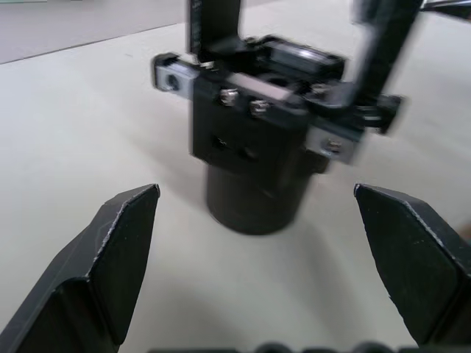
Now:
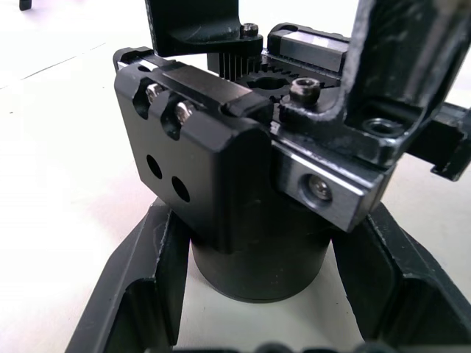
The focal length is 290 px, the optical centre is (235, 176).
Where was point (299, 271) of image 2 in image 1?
[295, 203]
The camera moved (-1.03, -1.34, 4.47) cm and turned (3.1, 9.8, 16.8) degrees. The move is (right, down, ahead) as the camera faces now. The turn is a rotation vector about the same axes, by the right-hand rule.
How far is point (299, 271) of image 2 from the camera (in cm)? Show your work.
Same point in image 1: (295, 203)
Lens distortion: small
With the camera's turn undone = (295, 203) rotated by (-3.1, -9.8, -16.8) degrees = (253, 207)
Disparity in y = 207 - 271 = -64 px
Pixels from centre = 207 - 176 = 31 px
Depth = (focal length * move down - pixels from centre * move ahead) / disparity = (290 * (-1.34) - 31 * 4.47) / (-64) = (-388.6 - 138.57) / (-64) = -527.17 / (-64) = 8.2 cm
